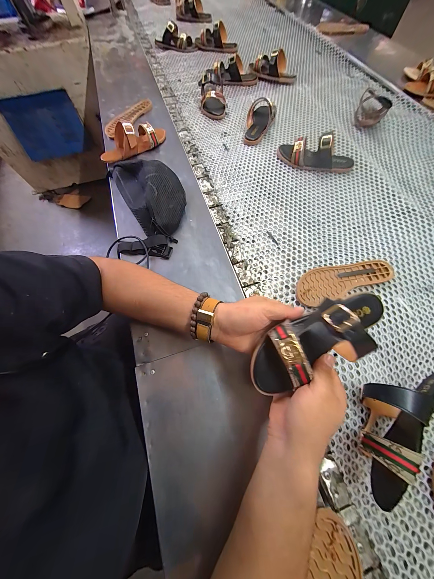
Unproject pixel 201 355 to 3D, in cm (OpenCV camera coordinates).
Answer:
(-2.9, 12.7, 36.2)

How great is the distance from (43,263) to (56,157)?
1738mm

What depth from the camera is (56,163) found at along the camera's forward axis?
1.43m

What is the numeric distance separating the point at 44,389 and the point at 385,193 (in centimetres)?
86.1

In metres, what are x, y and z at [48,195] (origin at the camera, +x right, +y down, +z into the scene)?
(-1.394, -0.777, 1.564)

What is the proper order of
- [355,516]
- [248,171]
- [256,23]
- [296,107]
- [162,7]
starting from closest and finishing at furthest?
[355,516] < [248,171] < [296,107] < [256,23] < [162,7]

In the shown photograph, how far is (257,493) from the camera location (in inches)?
8.62

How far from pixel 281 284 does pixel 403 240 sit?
345mm

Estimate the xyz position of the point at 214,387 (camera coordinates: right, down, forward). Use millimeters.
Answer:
(-4, 176, 341)

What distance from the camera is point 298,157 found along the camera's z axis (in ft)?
1.88

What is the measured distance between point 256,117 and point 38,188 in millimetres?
1764

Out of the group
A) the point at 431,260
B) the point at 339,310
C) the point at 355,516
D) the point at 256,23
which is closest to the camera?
the point at 339,310

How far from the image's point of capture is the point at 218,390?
0.34 metres

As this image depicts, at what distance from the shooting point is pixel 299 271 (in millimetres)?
443

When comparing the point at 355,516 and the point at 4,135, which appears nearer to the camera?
the point at 355,516

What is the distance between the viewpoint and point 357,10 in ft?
4.26

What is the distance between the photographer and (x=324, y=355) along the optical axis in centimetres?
27.0

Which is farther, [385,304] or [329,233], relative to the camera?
[329,233]

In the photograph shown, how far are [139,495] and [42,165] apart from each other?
6.684ft

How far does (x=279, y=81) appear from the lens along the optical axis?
0.78m

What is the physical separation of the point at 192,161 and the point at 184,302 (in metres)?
0.55

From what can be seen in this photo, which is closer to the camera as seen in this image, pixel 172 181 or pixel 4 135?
pixel 172 181

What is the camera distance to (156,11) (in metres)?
1.34
